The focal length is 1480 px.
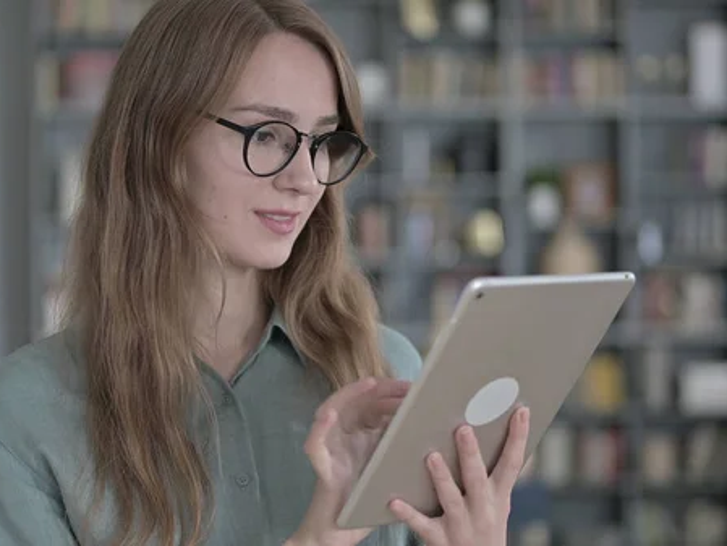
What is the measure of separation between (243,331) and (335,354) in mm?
115

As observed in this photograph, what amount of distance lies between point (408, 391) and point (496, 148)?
5.44 metres

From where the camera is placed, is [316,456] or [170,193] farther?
[170,193]

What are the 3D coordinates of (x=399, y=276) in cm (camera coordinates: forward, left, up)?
(680, -16, -1)

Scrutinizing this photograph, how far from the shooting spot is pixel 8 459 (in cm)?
158

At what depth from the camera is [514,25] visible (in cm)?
670

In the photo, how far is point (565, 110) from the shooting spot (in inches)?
265

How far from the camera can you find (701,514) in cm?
677

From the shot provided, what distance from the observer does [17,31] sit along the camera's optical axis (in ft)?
21.6

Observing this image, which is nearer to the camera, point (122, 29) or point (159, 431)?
point (159, 431)

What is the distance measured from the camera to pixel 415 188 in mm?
6753

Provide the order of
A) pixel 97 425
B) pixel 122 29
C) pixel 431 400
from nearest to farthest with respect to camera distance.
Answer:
1. pixel 431 400
2. pixel 97 425
3. pixel 122 29

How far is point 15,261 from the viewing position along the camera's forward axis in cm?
663

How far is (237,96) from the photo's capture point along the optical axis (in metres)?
1.64

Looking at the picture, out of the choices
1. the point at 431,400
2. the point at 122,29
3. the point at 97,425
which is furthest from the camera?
the point at 122,29

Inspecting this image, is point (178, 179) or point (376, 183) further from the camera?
point (376, 183)

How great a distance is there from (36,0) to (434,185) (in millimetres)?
1948

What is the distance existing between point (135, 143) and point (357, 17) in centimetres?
523

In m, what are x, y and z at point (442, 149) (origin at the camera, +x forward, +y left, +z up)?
(6.88, -0.37, 0.57)

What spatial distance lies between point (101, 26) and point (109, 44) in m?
0.17

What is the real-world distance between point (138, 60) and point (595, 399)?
537 cm

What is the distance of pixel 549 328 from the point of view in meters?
1.45

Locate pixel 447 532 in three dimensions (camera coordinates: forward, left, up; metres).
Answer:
(1.47, -0.08, -0.26)
